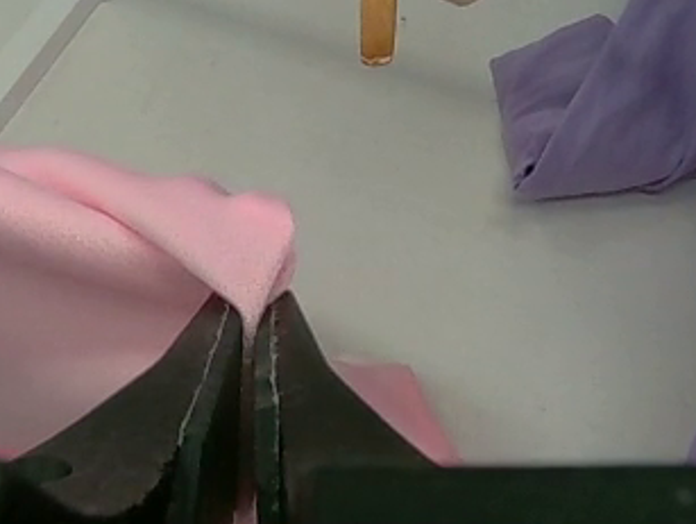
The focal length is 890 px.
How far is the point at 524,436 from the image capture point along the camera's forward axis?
0.48 m

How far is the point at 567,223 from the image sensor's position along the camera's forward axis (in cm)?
54.4

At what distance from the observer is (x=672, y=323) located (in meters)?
0.51

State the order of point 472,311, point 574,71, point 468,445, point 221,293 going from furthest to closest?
1. point 574,71
2. point 472,311
3. point 468,445
4. point 221,293

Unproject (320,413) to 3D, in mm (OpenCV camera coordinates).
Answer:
(-3, 16, 94)

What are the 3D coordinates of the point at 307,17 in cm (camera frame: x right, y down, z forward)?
(-3.0, -18.2, 65.0)

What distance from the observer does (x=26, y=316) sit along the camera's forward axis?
0.18 m

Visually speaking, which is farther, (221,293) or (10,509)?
(221,293)

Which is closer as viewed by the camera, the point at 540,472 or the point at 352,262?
the point at 540,472

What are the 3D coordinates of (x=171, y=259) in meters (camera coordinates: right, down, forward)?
(-0.030, 0.000, 0.149)

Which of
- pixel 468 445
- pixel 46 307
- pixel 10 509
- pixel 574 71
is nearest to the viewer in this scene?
pixel 10 509

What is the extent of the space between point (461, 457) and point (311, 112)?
255 millimetres

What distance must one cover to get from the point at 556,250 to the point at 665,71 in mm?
119

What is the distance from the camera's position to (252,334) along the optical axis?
0.12 m

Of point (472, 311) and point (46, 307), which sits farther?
point (472, 311)

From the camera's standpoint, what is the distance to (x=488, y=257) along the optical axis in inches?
21.13

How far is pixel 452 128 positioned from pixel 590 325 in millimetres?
161

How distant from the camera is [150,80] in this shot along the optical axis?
2.074 feet

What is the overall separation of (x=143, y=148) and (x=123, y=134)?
0.02m

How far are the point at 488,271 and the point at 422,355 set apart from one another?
6.6 cm

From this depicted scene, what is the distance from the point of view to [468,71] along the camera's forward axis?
611mm

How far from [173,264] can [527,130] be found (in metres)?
0.43

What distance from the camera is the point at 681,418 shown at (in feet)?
1.57
